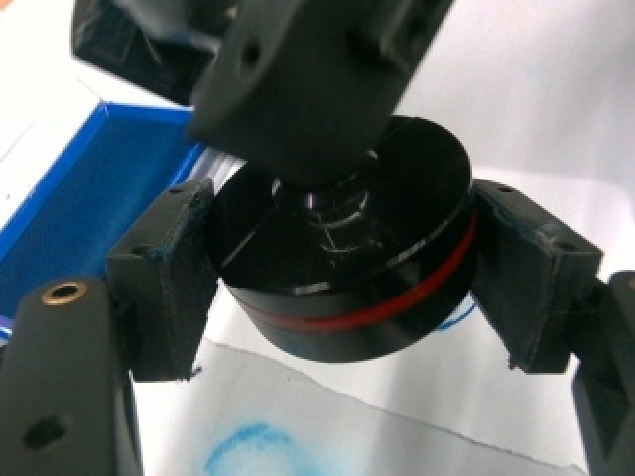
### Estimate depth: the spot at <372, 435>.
About 13.9 cm.

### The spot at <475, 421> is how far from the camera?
Somewhere near 13.4 cm.

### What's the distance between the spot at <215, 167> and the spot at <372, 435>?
approx 14.4 cm

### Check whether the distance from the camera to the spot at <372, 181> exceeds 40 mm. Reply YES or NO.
YES

